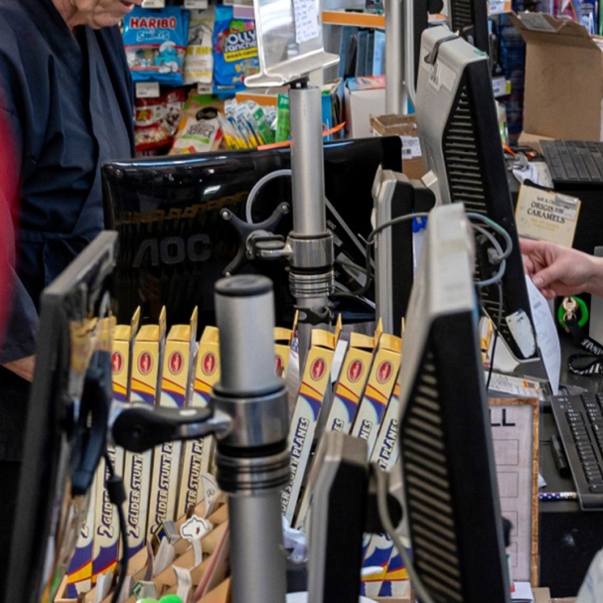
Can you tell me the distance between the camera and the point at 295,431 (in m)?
1.67

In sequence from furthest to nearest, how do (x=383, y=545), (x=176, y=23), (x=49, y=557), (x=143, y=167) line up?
(x=176, y=23) > (x=143, y=167) > (x=383, y=545) > (x=49, y=557)

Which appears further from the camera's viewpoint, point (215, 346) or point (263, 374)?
point (215, 346)

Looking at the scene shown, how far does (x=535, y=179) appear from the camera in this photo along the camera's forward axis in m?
3.04

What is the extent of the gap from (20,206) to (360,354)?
2.44 feet

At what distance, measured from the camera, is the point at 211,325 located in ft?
6.62

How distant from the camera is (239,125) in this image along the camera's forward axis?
3.13 metres

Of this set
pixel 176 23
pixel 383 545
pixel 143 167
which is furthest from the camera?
pixel 176 23

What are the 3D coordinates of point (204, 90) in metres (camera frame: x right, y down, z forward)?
(-0.37, -0.80, 4.94)

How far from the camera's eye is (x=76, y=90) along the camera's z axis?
2.20 m

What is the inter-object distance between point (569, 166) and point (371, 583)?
5.88ft

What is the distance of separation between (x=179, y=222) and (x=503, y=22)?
9.93 feet

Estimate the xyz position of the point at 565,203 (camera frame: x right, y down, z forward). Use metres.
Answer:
(0.53, -0.20, 2.61)

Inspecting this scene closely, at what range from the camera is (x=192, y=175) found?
2.07 meters

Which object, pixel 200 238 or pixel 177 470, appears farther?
pixel 200 238

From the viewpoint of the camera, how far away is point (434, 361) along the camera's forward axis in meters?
0.75

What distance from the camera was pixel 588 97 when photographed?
3647 mm

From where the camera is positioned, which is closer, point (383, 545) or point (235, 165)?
point (383, 545)

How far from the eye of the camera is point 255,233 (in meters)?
1.79

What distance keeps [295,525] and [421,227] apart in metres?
0.74

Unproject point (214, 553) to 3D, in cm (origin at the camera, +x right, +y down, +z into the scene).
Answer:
(-9, 26, 137)

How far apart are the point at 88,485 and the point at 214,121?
4.01 meters

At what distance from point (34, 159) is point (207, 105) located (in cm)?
292
